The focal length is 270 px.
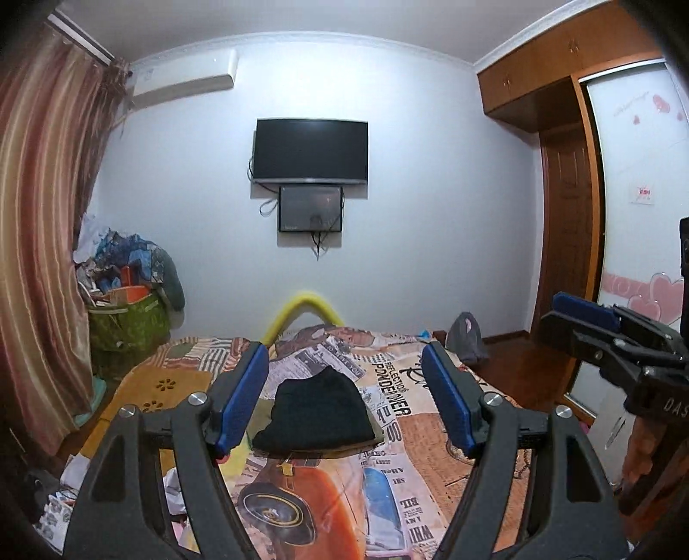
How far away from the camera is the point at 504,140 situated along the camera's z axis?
1.840 meters

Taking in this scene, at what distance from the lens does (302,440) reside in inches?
18.53

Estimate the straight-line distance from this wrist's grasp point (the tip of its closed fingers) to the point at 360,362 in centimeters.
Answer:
79.1

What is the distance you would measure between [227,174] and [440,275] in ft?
5.569

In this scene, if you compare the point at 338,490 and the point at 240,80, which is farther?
the point at 240,80

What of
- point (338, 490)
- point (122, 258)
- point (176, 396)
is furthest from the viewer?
point (122, 258)

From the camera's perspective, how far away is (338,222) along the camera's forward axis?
5.433 feet

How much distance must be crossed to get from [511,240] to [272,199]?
2.019 m

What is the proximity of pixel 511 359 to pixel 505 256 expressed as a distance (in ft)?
2.953

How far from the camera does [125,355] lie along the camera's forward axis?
3.833ft

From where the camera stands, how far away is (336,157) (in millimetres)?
1581

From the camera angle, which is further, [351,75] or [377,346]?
[351,75]

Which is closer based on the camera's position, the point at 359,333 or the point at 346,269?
the point at 359,333

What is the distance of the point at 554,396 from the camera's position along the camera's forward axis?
1.233 meters

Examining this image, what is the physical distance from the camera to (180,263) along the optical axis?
156.8cm

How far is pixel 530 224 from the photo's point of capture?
204.5cm

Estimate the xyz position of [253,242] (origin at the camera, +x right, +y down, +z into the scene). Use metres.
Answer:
(-0.596, -0.235, 1.654)

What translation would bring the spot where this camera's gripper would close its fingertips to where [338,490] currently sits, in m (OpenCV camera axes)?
(-0.013, 0.371, 0.256)

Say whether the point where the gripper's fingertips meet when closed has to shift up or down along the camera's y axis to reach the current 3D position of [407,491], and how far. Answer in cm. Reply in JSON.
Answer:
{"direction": "down", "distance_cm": 32.9}

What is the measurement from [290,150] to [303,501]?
1.713m

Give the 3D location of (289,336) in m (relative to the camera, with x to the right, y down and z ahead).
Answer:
(-0.231, 0.241, 1.065)

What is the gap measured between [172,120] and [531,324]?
11.896ft

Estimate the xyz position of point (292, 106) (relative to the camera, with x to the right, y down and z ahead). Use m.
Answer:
(-0.360, -1.186, 1.518)

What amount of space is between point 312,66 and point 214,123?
82.4cm

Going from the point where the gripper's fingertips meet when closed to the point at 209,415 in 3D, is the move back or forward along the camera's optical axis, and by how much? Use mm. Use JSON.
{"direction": "back", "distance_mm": 60}

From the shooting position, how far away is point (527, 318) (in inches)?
86.82

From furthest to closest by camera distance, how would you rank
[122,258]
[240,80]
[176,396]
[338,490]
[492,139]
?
1. [492,139]
2. [240,80]
3. [122,258]
4. [176,396]
5. [338,490]
